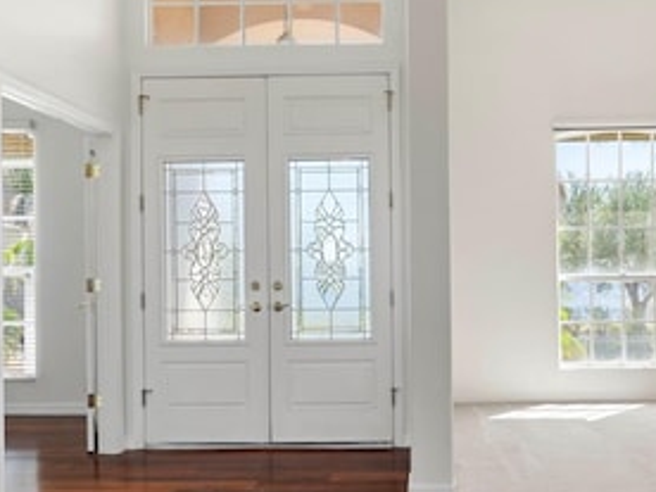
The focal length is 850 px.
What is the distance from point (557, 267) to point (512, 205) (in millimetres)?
665

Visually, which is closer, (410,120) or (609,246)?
(410,120)

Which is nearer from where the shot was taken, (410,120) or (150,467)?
(410,120)

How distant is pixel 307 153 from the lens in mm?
5651

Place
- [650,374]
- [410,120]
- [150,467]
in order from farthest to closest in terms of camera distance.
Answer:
[650,374] → [150,467] → [410,120]

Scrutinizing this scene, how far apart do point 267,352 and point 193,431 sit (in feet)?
2.38

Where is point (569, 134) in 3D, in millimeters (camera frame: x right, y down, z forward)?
(2119, -977, 7260)

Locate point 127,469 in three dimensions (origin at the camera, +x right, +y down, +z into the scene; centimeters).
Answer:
(-120, 135, 520)

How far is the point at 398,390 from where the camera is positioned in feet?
18.3

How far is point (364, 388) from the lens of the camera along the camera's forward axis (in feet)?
18.4

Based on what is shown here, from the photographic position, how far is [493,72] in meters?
7.29

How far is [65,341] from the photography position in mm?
7371

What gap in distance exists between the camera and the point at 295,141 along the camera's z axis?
5.66 m

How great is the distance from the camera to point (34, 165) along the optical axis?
293 inches

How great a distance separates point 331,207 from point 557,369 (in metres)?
2.76

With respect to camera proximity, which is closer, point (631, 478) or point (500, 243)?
point (631, 478)

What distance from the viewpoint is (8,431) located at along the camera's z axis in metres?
6.64

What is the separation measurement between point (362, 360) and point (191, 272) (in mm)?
1291

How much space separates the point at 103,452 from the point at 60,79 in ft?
7.97

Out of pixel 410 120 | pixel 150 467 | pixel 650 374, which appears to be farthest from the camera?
pixel 650 374

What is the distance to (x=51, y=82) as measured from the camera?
4682 mm

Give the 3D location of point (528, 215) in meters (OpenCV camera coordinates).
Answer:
(1.75, -0.27, 7.20)

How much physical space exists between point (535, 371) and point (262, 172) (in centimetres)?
308
